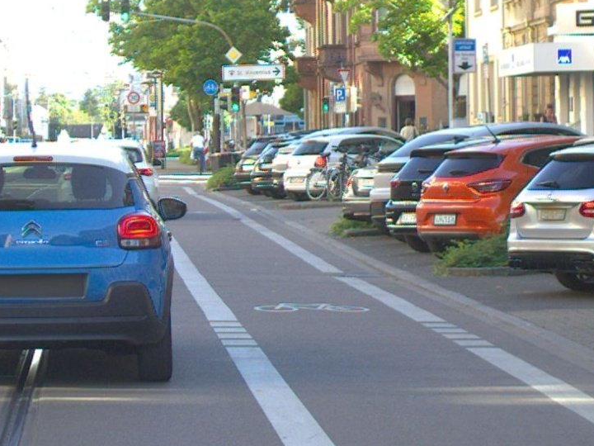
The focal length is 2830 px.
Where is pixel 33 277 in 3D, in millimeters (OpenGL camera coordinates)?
(-1537, -313, -16456)

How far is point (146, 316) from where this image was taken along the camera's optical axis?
16.5 metres

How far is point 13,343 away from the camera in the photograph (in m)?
16.6

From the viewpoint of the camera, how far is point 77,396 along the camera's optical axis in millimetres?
15985

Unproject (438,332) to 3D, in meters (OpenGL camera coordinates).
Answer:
(1.05, -0.80, -21.15)

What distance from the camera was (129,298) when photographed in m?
16.5

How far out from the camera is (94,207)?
16.5 metres

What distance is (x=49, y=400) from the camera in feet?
52.0

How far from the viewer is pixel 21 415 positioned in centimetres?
1504

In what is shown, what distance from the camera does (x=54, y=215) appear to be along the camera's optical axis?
54.1 ft

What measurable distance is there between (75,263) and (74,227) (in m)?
0.22

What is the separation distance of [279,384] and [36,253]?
1716mm

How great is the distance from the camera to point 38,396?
16352 mm

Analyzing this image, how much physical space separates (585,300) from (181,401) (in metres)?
9.86

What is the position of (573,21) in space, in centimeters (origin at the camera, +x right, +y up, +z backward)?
(742, 538, -7626)

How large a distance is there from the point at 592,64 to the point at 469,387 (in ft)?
188
